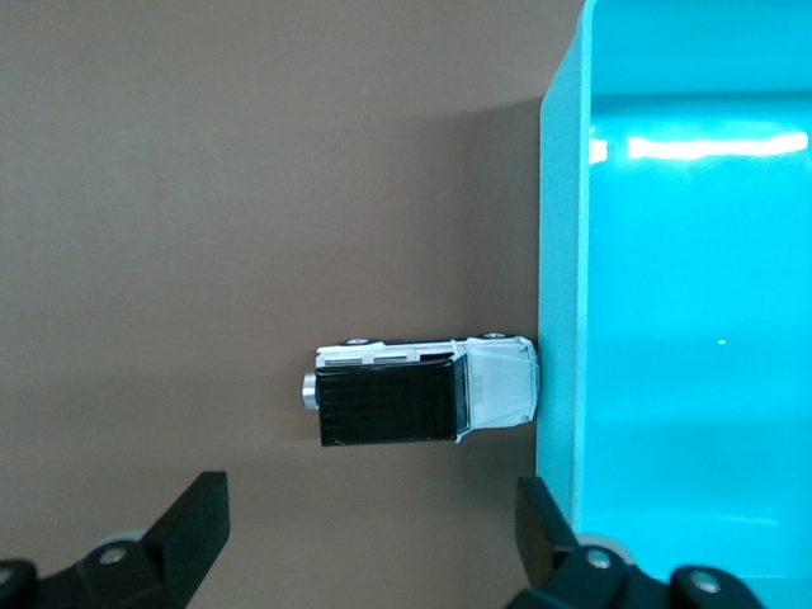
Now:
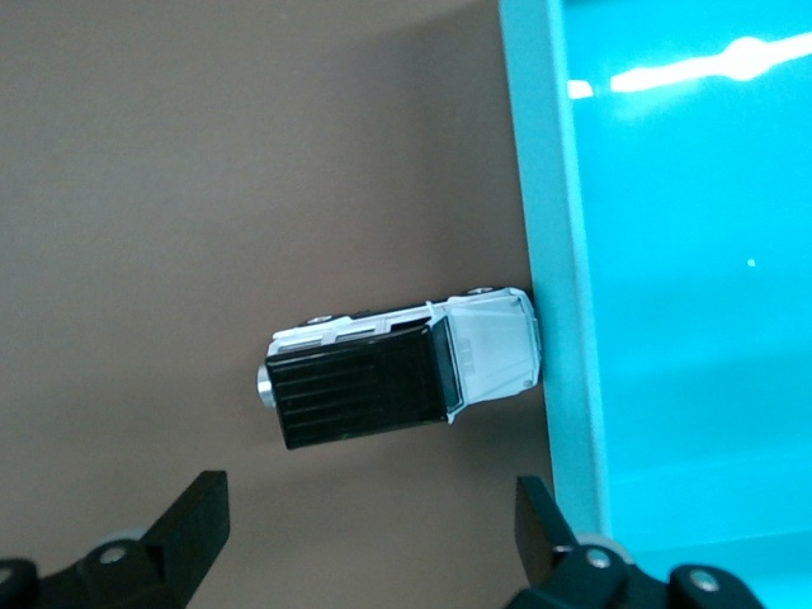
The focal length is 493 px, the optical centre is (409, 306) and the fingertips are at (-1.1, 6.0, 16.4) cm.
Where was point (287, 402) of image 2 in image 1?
[328, 407]
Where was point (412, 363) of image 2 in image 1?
[435, 389]
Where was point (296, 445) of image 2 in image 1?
[329, 444]
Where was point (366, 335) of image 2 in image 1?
[400, 361]
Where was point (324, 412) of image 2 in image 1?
[357, 419]
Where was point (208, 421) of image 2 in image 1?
[249, 415]
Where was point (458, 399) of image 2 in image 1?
[466, 423]
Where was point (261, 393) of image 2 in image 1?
[305, 397]
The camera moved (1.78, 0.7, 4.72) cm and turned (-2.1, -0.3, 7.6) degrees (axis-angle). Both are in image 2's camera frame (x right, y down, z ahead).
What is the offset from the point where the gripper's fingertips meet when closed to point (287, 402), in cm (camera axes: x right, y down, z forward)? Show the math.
In image 1: (328, 407)
Lens distortion: small
Without the rotation = (328, 407) rotated by (2.1, 0.3, -7.6) degrees = (344, 398)
Parallax in x = 344 - 287 = 57 px
Pixels from centre = 344 - 409 = -65 px
Depth = (focal length * move right - pixels from centre * move ahead) / parallax = (493 * 1.78 - (-65) * 4.72) / 57 = (877.54 - (-306.8)) / 57 = 1184.34 / 57 = 20.8 cm
Right of the camera = (x - centre x) * depth / focal length = (287 - 409) * 20.8 / 493 = -5.1 cm
Down from the camera = (y - centre y) * depth / focal length = (402 - 306) * 20.8 / 493 = 4.1 cm
From the fingertips = (right, down, depth) - fingertips = (-5.1, 4.1, 20.8) - (-1.1, 6.0, 16.4) = (-4.0, -1.9, 4.4) cm
Is that point where the fingertips would close? no
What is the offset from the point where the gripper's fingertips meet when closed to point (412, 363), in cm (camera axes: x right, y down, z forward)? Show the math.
In image 1: (435, 389)
Lens distortion: small
Without the rotation = (435, 389) rotated by (2.1, 0.3, -7.6) degrees = (447, 366)
Parallax in x = 447 - 412 = 35 px
Pixels from centre = 447 - 409 = 38 px
Depth = (focal length * move right - pixels from centre * move ahead) / parallax = (493 * 1.78 - 38 * 4.72) / 35 = (877.54 - 179.36) / 35 = 698.18 / 35 = 19.9 cm
Right of the camera = (x - centre x) * depth / focal length = (412 - 409) * 19.9 / 493 = 0.1 cm
Down from the camera = (y - centre y) * depth / focal length = (363 - 306) * 19.9 / 493 = 2.3 cm
From the fingertips = (right, down, depth) - fingertips = (0.1, 2.3, 19.9) - (-1.1, 6.0, 16.4) = (1.2, -3.7, 3.5) cm
Is that point where the fingertips would close? no
